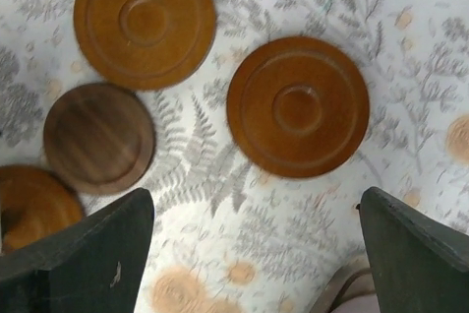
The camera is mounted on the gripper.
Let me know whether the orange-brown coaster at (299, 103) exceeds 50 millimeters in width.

yes

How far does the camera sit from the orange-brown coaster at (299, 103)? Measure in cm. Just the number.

32.8

